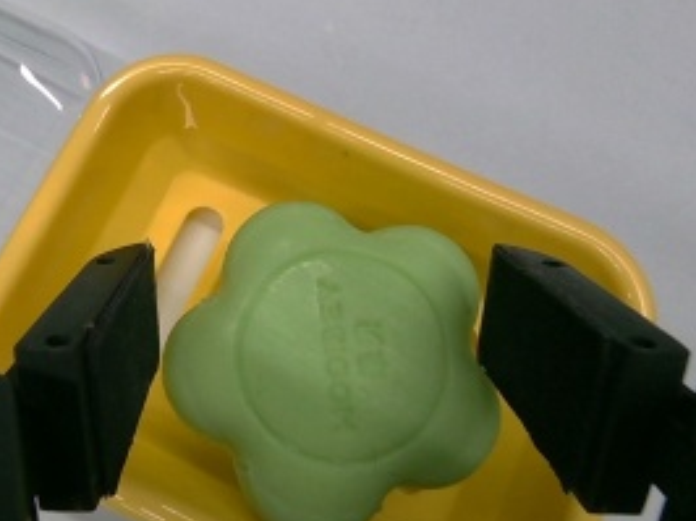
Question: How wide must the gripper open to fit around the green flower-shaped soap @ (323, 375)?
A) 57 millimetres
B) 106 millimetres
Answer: A

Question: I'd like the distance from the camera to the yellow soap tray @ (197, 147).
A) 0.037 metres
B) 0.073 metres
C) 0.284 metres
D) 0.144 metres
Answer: D

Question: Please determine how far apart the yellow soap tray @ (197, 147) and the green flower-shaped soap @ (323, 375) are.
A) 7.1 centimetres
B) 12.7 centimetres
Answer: A

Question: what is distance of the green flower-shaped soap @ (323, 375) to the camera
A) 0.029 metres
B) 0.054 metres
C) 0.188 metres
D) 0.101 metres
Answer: D

